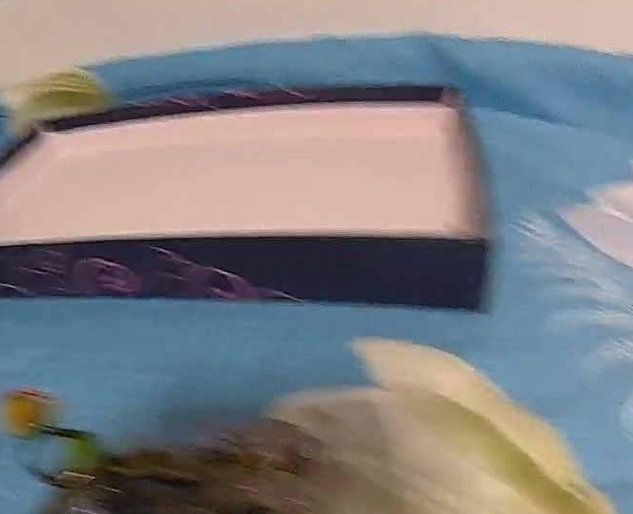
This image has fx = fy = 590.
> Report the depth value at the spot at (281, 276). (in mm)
229
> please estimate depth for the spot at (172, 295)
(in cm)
24.2
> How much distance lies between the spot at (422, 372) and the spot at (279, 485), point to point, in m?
0.064
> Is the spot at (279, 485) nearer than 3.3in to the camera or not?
no
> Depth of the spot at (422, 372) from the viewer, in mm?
195
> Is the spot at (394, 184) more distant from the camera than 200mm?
yes
